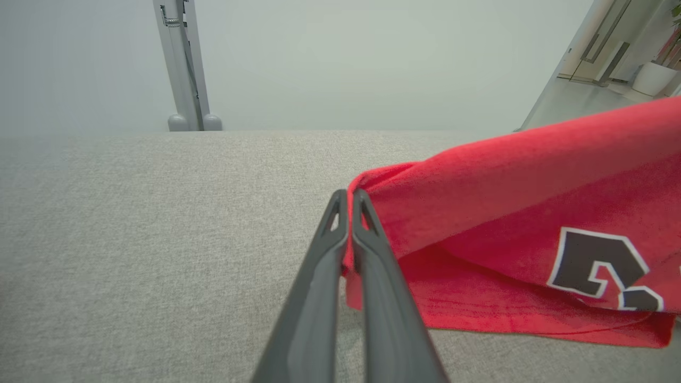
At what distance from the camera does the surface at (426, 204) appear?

Approx. 4.8 inches.

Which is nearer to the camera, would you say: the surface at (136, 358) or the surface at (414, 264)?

The surface at (136, 358).

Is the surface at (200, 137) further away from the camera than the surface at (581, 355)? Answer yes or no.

Yes.

